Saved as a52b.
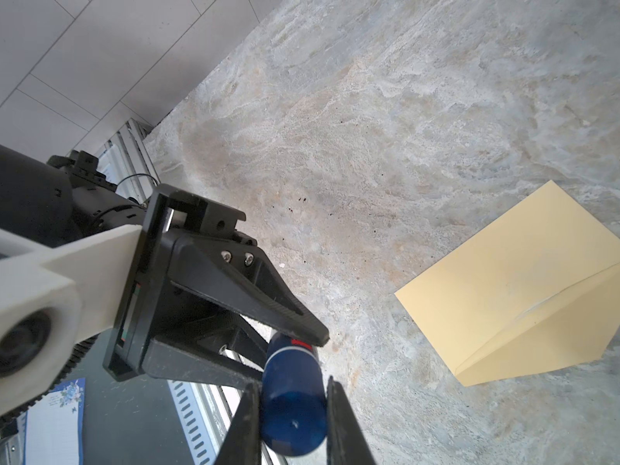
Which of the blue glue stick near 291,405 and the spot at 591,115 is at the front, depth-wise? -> the blue glue stick near 291,405
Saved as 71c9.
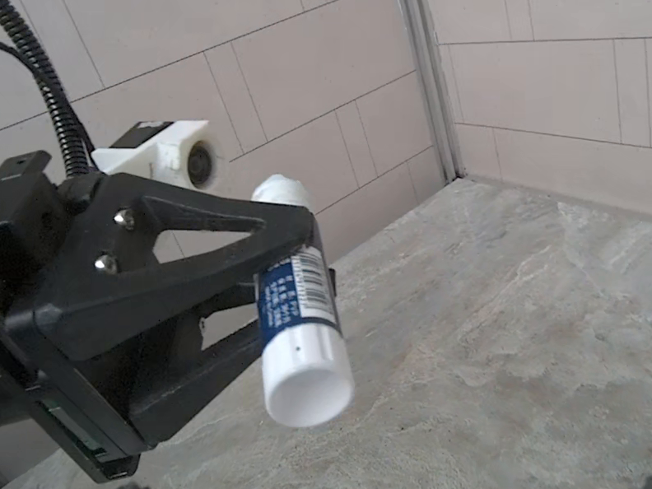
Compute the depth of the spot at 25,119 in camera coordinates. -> about 63.2 cm
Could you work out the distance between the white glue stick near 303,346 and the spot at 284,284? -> about 2.5 cm
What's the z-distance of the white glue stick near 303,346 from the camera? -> about 15.9 cm
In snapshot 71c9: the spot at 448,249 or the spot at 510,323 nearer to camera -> the spot at 510,323
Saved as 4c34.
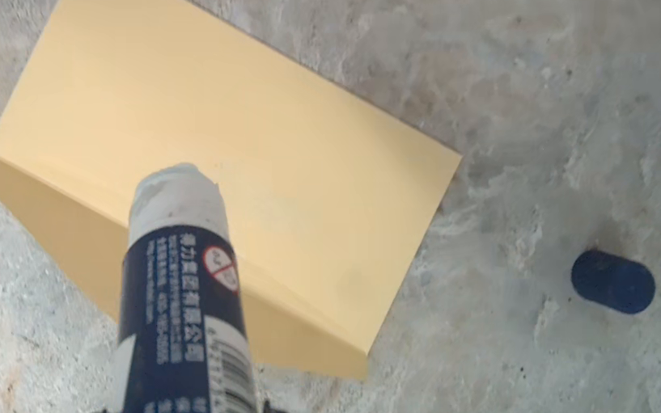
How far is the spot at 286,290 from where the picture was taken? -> about 29.2 cm
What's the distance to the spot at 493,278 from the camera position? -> about 32.9 cm
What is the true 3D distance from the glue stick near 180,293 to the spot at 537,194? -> about 26.9 cm
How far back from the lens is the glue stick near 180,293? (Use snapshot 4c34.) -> about 9.7 cm
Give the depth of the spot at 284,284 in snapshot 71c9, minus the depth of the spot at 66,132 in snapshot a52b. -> -36.9 cm
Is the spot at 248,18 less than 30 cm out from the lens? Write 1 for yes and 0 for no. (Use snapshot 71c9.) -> 0
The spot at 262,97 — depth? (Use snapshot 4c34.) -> about 27.7 cm
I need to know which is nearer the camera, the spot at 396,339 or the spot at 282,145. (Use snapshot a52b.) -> the spot at 396,339
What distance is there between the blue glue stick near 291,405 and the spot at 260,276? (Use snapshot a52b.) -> about 8.5 cm
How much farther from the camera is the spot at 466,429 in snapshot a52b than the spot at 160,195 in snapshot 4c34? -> 17.9 cm
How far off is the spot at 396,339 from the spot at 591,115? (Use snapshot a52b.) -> about 34.2 cm
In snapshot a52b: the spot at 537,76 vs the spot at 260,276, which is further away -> the spot at 537,76
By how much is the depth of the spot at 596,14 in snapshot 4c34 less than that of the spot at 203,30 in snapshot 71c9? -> 36.4 cm
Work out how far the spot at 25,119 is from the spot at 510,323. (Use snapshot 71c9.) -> about 55.2 cm
